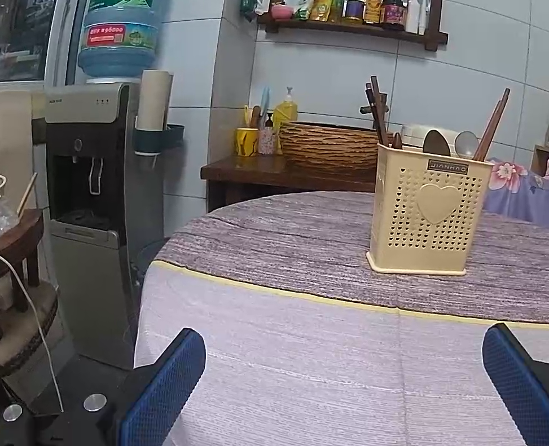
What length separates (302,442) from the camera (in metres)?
0.183

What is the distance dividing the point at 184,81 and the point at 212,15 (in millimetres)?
233

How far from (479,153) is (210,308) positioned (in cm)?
38.1

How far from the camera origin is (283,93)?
4.508ft

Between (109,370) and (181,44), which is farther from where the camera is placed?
(109,370)

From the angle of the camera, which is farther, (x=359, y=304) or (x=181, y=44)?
(x=181, y=44)

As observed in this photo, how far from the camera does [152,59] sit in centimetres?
97.3

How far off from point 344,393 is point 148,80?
0.890 metres

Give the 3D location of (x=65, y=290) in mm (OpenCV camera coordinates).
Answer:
(-744, 224, 1037)

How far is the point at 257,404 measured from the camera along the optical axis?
0.214 metres

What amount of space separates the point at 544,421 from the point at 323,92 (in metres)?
1.420

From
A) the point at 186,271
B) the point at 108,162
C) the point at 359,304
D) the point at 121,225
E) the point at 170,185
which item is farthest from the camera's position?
the point at 170,185

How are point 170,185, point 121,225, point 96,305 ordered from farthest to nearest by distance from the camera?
point 170,185
point 96,305
point 121,225

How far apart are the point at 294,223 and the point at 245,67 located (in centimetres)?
95.5

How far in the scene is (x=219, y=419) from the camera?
0.200m

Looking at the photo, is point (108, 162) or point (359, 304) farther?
point (108, 162)

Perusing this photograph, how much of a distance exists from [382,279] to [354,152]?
0.661m

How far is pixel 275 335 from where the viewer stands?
0.290m

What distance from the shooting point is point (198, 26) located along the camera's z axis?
978 mm

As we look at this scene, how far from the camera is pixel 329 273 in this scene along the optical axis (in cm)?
40.8

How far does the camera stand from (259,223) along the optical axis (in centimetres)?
56.1

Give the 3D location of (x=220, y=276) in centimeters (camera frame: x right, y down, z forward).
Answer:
(-6.3, 6.0, 39.3)

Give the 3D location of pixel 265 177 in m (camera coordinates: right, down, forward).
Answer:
(-0.028, -0.132, 1.015)
